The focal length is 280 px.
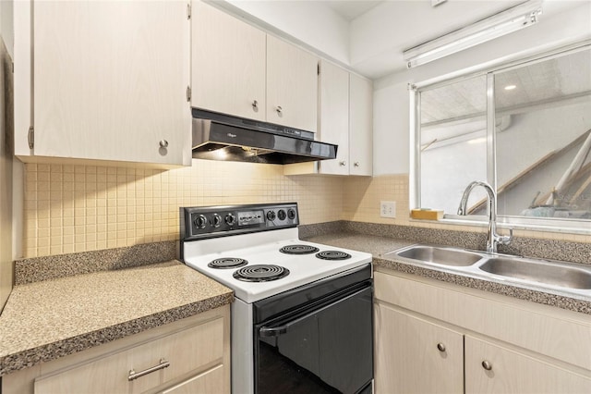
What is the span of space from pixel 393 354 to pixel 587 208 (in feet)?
4.21

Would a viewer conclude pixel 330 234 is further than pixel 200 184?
Yes

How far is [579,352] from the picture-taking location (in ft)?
3.16

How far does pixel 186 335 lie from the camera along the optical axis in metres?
0.89

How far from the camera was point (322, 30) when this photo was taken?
1820 millimetres

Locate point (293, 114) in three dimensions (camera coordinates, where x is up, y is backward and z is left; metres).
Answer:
(0.48, -1.61, 0.01)

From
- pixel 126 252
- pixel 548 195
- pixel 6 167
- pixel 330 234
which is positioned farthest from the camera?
pixel 330 234

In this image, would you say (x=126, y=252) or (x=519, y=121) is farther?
(x=519, y=121)

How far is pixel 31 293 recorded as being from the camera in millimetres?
977

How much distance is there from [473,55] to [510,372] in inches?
68.3

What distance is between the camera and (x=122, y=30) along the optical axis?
1030mm

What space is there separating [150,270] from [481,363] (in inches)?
59.3

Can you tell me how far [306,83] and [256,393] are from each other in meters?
1.57

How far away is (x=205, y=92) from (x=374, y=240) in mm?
1463

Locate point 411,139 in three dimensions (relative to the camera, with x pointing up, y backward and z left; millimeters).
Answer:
(433, -2070, -869)

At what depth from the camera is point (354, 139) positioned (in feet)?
6.67

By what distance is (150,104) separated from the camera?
1.09 meters

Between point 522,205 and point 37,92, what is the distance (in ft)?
7.75

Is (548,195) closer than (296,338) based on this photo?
No

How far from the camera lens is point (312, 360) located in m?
1.14

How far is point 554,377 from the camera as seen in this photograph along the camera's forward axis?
101cm

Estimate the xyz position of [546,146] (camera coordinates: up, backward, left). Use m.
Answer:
(0.29, -1.59, -1.44)

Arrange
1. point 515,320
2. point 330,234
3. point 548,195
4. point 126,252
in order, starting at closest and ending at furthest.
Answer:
point 515,320, point 126,252, point 548,195, point 330,234
